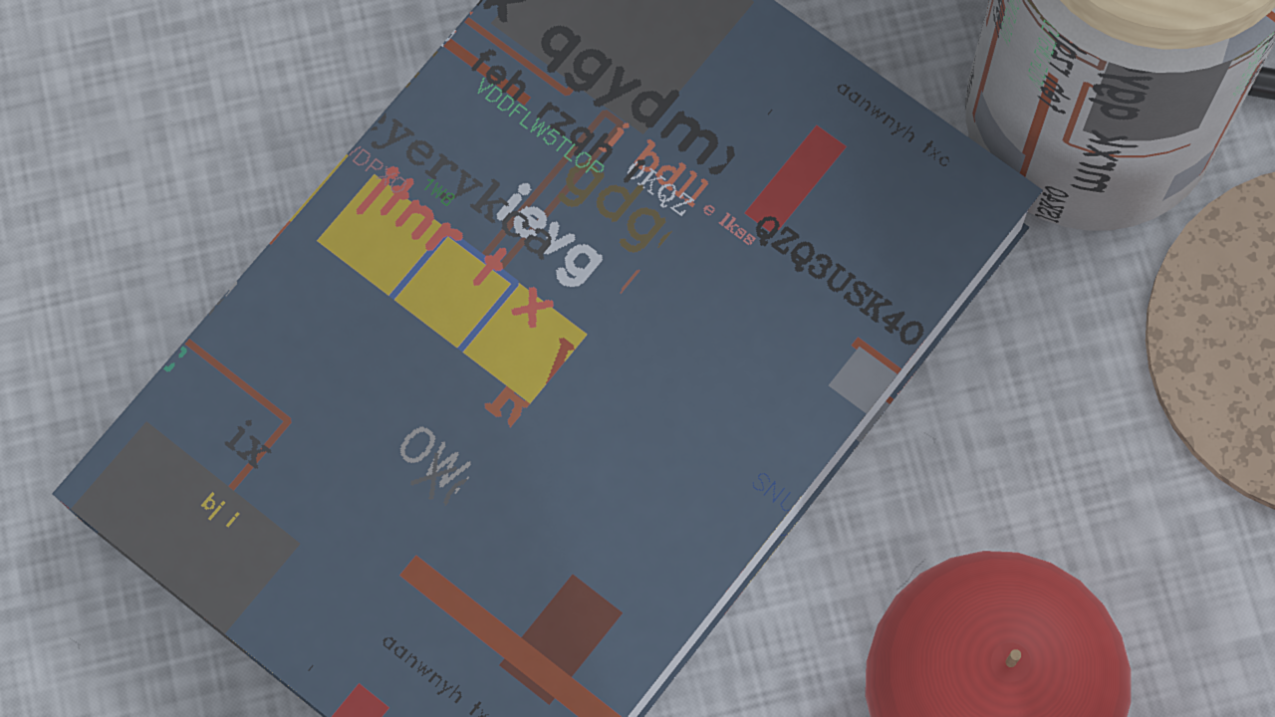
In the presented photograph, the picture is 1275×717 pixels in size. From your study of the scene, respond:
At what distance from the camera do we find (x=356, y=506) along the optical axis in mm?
650

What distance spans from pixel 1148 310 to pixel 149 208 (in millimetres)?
275

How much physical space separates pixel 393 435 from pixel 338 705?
0.070 m

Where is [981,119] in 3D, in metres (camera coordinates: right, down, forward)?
(0.091, -0.063, 0.677)

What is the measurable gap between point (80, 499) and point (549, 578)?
122 mm

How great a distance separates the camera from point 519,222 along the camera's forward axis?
2.199 feet

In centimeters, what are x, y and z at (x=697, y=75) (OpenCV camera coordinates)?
(1.6, -7.6, 68.1)

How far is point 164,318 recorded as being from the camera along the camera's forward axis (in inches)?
27.45

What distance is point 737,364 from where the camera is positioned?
2.157 ft

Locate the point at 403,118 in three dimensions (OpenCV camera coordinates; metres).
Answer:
(-0.062, -0.064, 0.679)

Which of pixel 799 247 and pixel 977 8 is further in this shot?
pixel 977 8

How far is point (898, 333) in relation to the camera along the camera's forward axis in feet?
2.161

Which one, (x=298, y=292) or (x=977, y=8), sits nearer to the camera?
(x=298, y=292)

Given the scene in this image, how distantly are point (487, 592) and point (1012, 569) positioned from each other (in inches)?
5.16

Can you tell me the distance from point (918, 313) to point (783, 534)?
0.227ft

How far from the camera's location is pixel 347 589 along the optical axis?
644 millimetres

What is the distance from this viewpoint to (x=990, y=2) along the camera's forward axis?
639 millimetres

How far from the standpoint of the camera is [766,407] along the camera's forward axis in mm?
654

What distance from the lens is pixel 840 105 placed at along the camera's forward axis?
67.7 centimetres

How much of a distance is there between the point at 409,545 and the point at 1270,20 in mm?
246
